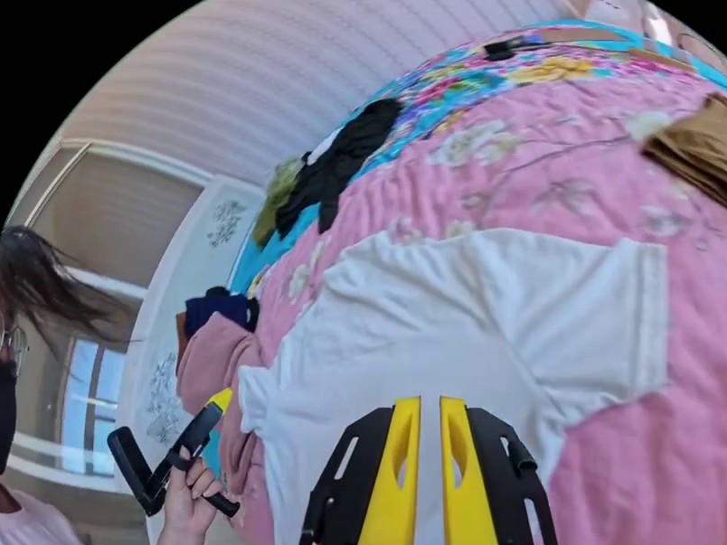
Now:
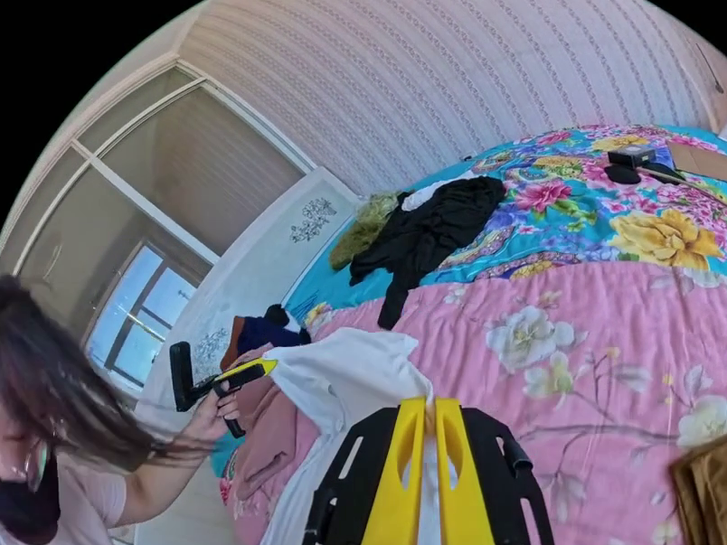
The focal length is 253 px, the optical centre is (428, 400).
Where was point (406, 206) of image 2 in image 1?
[311, 160]
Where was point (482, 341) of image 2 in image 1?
[425, 166]
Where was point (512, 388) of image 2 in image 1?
[471, 170]
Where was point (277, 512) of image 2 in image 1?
[272, 468]
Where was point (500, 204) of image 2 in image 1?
[400, 111]
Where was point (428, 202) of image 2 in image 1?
[331, 145]
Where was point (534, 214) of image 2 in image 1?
[434, 101]
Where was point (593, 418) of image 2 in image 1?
[556, 149]
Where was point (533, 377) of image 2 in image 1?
[485, 154]
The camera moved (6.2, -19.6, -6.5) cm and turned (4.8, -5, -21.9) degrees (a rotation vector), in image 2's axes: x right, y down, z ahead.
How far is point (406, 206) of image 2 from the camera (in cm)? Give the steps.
Same point in image 1: (311, 160)
Lens distortion: too large to triangulate
Estimated depth ≈ 78.6 cm
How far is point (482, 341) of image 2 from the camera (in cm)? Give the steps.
Same point in image 1: (425, 166)
Lens distortion: too large to triangulate
Estimated depth ≈ 35.4 cm
